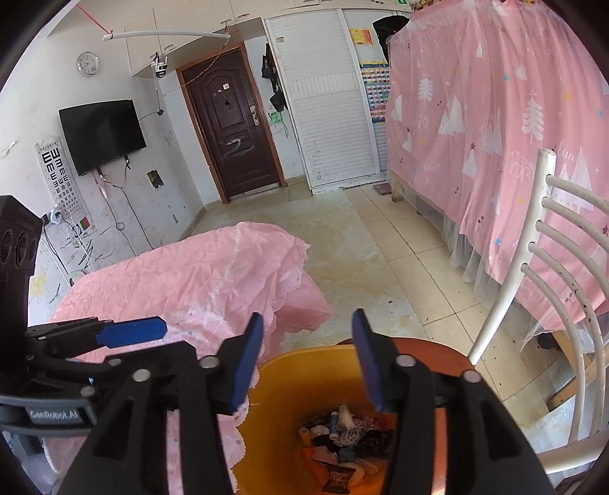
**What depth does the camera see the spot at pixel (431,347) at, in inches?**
17.7 in

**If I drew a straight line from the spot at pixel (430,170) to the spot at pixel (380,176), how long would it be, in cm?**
119.6 cm

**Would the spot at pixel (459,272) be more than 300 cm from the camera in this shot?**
no

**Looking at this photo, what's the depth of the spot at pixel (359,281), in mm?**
1293 mm

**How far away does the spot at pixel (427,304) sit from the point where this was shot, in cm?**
103.5 cm

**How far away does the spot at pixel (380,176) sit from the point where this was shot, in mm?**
2367 mm

